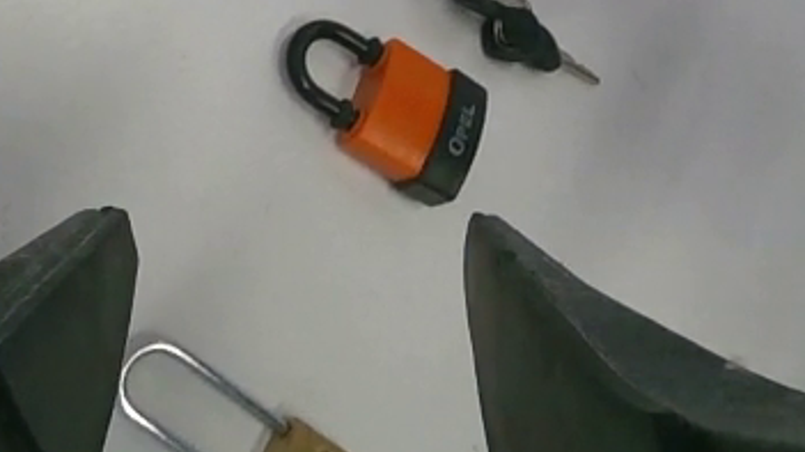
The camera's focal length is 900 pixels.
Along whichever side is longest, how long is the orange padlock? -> 2.8 inches.
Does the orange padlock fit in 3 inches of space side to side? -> Yep.
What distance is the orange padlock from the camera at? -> 11.7 inches.
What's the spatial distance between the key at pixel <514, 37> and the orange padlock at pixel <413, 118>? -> 2.9 inches.
